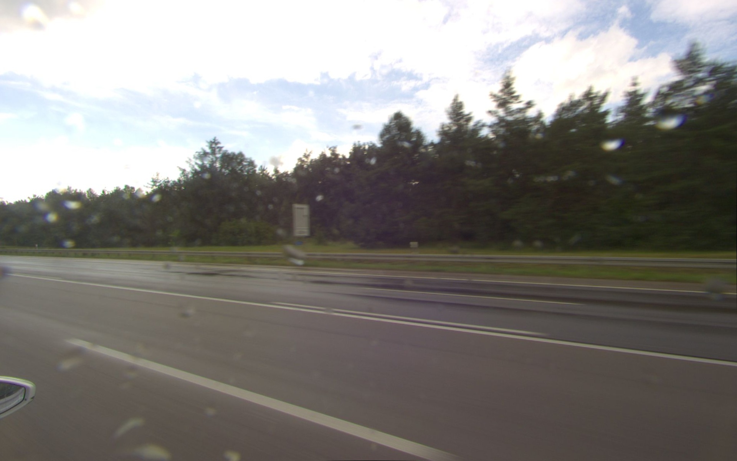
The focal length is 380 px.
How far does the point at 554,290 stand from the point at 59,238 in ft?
258

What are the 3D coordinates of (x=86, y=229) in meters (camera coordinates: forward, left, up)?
(63.30, 47.52, 1.33)

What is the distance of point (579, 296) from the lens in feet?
31.8

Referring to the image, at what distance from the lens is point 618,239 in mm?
25852

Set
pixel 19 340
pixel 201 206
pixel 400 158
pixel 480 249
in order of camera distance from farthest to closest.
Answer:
pixel 201 206 > pixel 400 158 > pixel 480 249 > pixel 19 340

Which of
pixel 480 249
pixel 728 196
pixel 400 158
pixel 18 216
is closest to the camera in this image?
pixel 18 216

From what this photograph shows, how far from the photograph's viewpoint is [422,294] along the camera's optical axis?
10258 mm

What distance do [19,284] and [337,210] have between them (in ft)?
114

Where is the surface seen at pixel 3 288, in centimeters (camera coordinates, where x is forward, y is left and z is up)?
(1462, 1417, -190)

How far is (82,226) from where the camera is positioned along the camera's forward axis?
6482cm

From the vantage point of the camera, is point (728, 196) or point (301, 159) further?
point (301, 159)

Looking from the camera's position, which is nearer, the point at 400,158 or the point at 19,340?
the point at 19,340

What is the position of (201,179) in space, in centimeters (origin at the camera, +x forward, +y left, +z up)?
(4619, 2050, 689)

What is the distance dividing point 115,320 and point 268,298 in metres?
3.34

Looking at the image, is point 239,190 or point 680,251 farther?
point 239,190

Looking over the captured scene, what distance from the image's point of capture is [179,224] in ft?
151

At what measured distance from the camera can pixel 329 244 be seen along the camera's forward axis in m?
37.6

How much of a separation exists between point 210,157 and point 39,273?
3530 cm

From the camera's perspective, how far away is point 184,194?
156 feet

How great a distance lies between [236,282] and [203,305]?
187 inches

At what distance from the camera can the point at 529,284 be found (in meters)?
12.1

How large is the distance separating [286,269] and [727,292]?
1689 centimetres

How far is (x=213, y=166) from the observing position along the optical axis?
46.9 meters
